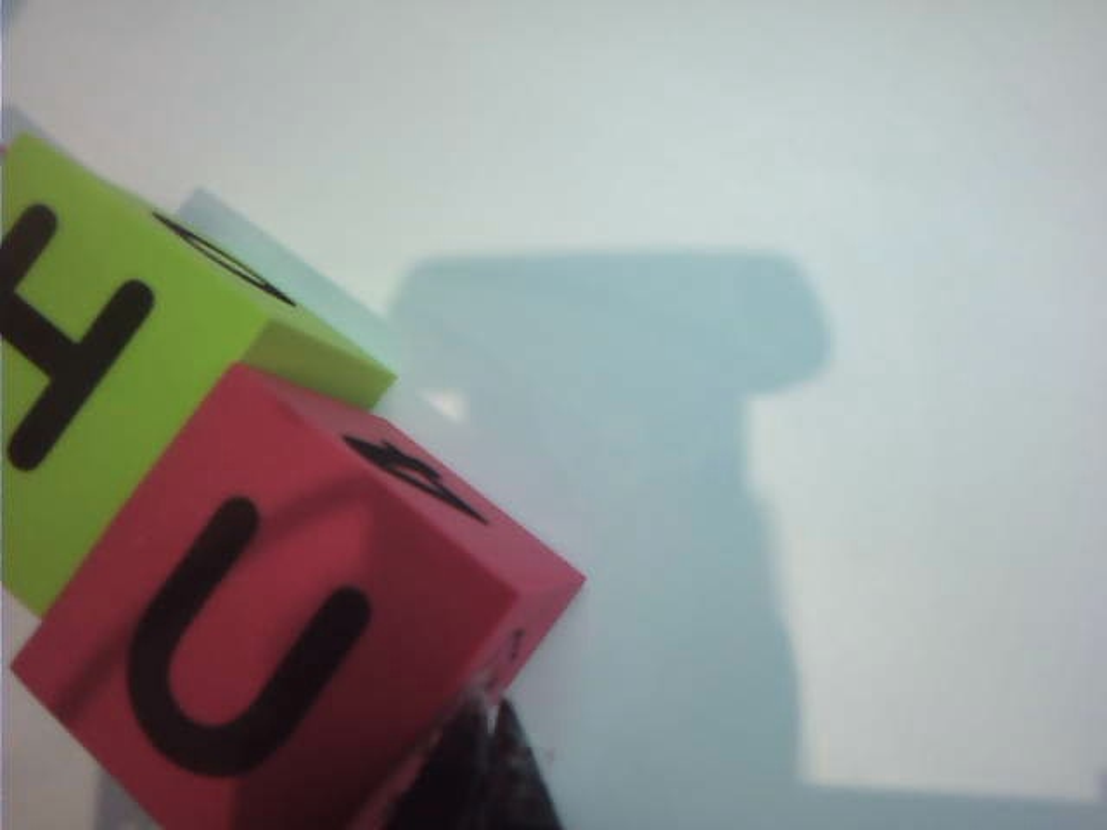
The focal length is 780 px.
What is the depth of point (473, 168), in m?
0.155
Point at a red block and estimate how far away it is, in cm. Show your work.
Pixel: (289, 604)
Opposite edges: (125, 506), (424, 739)
Span in pixels = sqrt((424 - 125)^2 + (739 - 506)^2) = 379 px
Real span: about 4.8 cm
Distance from the camera = focal length * real span / span in pixels = 780 * 4.8 / 379 = 9.9 cm
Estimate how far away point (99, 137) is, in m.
0.167
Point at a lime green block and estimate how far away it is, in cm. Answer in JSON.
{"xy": [125, 312], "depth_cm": 10.5}
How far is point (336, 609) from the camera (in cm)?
9.5
